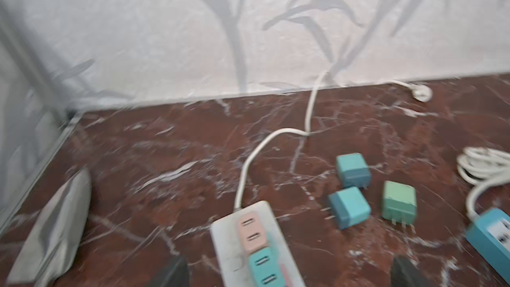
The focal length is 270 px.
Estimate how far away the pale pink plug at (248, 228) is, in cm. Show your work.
Actual span ≈ 3.9 cm
Edges: (243, 215), (258, 249)
Span in the image = √((258 - 243)² + (249 - 215)²) = 37 px
Depth = focal length · actual span / span in the image = 270 · 3.9 / 37 = 28.5 cm
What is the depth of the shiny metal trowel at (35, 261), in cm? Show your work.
Actual span ≈ 5.9 cm
Edges: (19, 253), (61, 274)
Span in the image = √((61 - 19)² + (274 - 253)²) = 47 px
Depth = focal length · actual span / span in the image = 270 · 5.9 / 47 = 33.9 cm
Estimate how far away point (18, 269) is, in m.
0.321
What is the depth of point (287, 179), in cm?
43.6
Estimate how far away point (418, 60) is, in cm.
64.4
